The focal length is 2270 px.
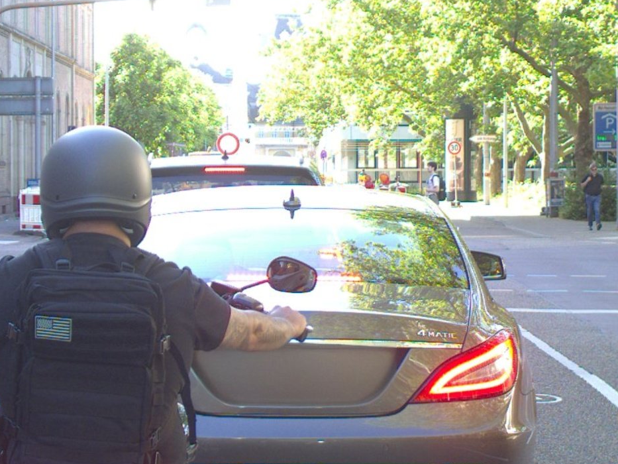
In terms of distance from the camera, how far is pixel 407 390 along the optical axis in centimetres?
789

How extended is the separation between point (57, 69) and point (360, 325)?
231 ft

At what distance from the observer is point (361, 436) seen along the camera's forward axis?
7942 mm

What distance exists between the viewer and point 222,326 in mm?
5120

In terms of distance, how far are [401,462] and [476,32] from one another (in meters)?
65.2

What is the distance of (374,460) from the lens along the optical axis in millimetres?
7827

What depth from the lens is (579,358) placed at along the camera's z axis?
723 inches

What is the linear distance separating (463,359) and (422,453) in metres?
0.36

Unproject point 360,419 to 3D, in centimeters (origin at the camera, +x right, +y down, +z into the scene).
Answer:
(18, 65, 795)

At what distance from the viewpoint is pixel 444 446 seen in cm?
798

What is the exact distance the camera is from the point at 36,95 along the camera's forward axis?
64680 mm

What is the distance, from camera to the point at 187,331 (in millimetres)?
5029

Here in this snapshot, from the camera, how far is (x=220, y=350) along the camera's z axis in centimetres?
512

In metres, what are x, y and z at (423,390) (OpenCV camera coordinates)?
(0.40, 0.55, 7.93)

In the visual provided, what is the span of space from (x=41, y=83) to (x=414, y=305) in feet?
188

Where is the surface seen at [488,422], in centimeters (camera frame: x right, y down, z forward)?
(63, 67, 800)

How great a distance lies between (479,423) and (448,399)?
6.0 inches
